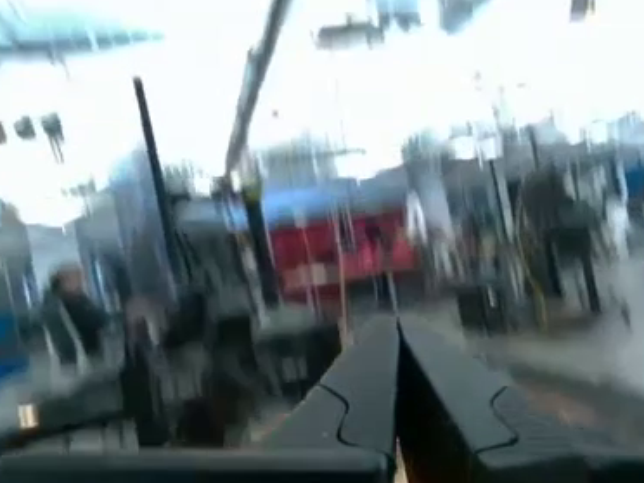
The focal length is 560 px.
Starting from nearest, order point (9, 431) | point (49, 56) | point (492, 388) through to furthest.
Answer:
point (492, 388) → point (9, 431) → point (49, 56)

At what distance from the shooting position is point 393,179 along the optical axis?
4.755 meters

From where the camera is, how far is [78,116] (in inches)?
176.96

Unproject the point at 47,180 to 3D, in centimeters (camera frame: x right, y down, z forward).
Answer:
(-215.8, -47.7, 448.2)

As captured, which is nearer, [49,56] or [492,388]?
[492,388]

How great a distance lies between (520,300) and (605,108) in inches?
69.15

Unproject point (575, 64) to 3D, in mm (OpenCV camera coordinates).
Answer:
(2105, -1463, 4604)

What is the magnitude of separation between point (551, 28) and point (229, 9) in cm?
262.7

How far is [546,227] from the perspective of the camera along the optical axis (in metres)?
4.554

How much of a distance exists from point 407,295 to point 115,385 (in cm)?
374.7

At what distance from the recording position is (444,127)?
15.547ft

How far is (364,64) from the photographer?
15.627 feet

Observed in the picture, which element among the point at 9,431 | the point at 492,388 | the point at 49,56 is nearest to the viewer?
the point at 492,388

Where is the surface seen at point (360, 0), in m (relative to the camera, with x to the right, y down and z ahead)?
(0.324, -1.976, 4.624)

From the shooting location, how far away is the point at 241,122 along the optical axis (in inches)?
176.75

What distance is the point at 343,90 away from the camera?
15.652 feet

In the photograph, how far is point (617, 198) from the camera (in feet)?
15.119

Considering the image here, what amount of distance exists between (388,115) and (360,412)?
15.952 ft

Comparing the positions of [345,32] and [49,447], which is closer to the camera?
[49,447]

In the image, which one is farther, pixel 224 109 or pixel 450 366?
pixel 224 109

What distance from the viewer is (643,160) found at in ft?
15.022

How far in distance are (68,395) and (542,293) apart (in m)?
4.021

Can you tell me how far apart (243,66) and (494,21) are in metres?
2.117
